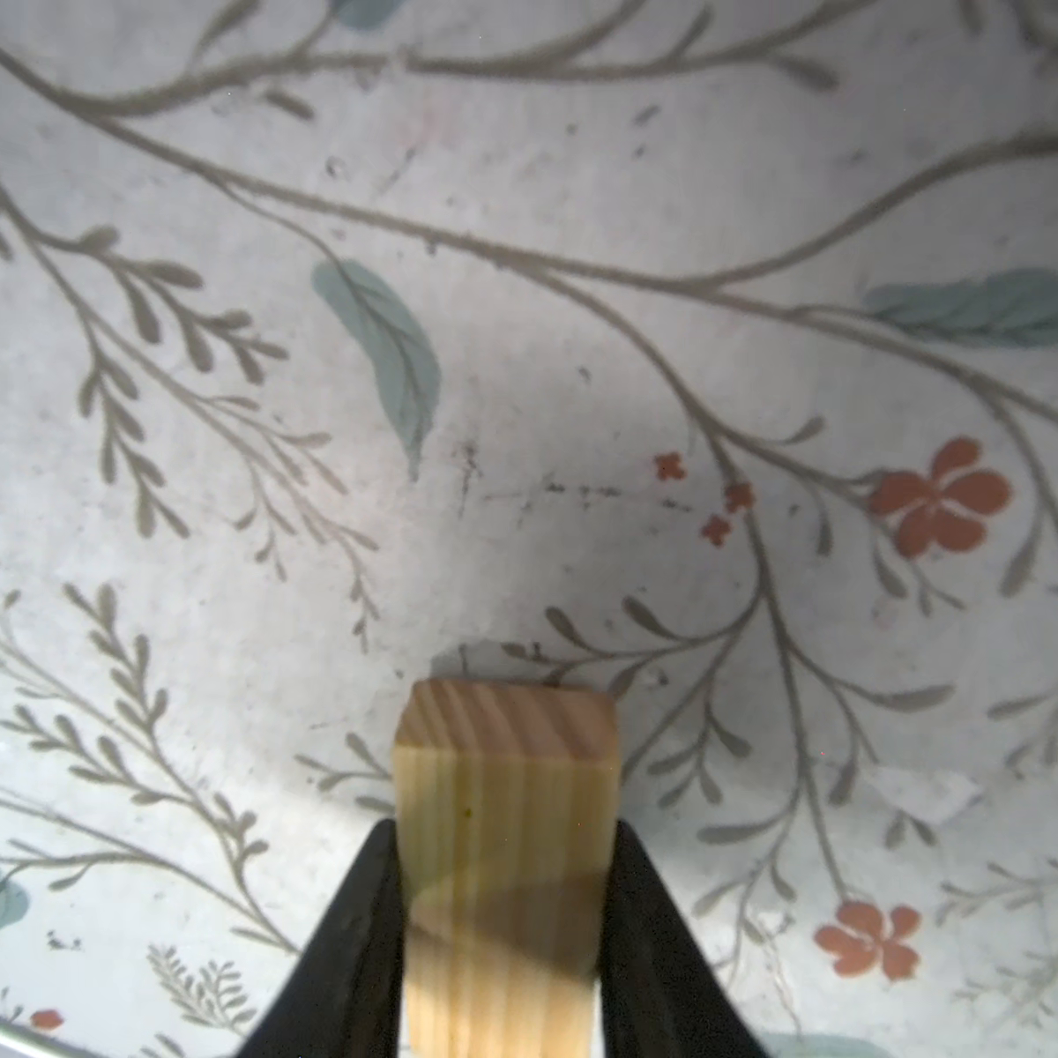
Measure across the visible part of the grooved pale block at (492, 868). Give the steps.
Physical span ~ 2.8 cm
Edges: (402, 868), (607, 868)
Span in pixels = 607 - 402 = 205 px
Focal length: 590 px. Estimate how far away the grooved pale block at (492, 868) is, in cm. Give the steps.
Distance from the camera = focal length * physical span / span in pixels = 590 * 2.8 / 205 = 8.1 cm
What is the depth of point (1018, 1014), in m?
0.103
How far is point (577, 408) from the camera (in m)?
0.076
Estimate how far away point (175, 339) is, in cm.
7.8
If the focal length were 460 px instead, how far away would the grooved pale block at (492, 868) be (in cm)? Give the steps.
Distance from the camera = focal length * physical span / span in pixels = 460 * 2.8 / 205 = 6.3 cm
